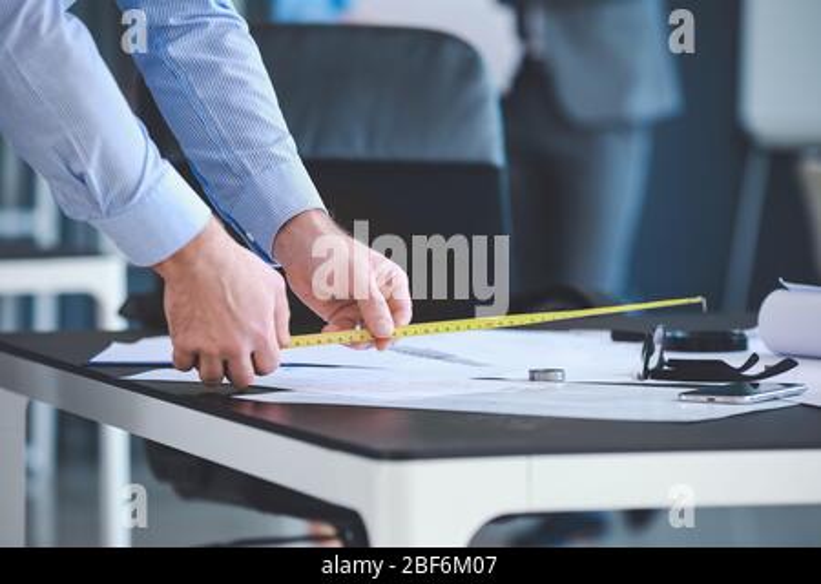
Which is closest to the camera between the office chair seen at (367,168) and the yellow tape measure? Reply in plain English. The yellow tape measure is nearer the lens.
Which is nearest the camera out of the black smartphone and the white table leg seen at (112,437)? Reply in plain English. Going with the black smartphone.
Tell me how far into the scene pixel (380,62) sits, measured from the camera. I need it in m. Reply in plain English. Close to 4.25 m.
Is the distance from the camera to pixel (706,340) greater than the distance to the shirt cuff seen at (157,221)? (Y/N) Y
